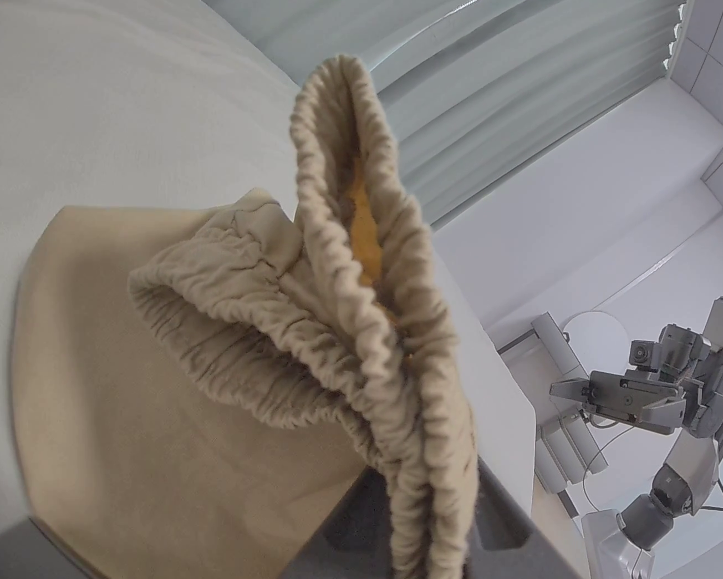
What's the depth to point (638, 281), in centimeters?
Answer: 182.0 centimeters
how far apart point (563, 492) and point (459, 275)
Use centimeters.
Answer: 231.4 centimeters
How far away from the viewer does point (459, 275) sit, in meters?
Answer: 2.092 meters
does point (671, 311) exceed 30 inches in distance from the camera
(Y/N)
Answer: Y
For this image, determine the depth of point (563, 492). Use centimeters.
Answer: 189.4 centimeters
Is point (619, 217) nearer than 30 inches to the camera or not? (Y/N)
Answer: N
